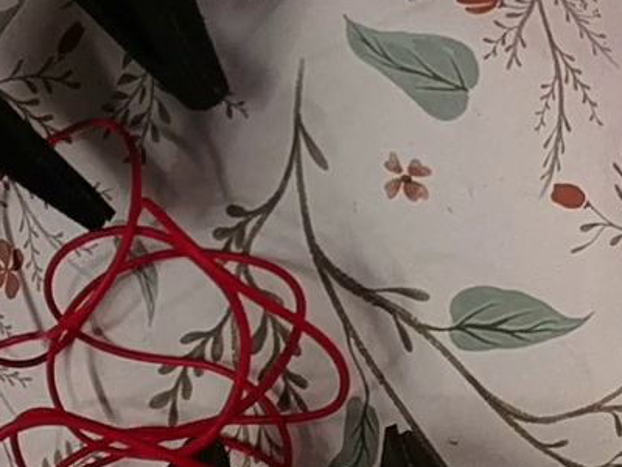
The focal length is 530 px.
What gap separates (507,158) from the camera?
11.2 centimetres

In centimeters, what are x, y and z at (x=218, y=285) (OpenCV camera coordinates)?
(-2.0, 1.2, 11.5)

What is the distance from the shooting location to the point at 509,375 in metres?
0.11

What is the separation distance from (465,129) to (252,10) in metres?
0.06

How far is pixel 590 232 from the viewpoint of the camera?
0.11 m

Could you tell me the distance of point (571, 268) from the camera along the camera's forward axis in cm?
10.9

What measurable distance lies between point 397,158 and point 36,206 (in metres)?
0.09

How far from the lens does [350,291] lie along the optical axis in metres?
0.11

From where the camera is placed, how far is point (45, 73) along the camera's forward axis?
12.3 centimetres

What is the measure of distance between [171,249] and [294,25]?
59 millimetres

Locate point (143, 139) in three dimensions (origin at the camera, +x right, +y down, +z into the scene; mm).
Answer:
(-39, -22, 119)

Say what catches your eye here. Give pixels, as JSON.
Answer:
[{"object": "red cable", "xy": [129, 354]}]

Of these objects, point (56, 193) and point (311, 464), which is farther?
point (311, 464)

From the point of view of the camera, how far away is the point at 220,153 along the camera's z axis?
4.62 inches

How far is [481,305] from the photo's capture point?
11.1 cm

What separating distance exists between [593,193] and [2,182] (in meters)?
0.15
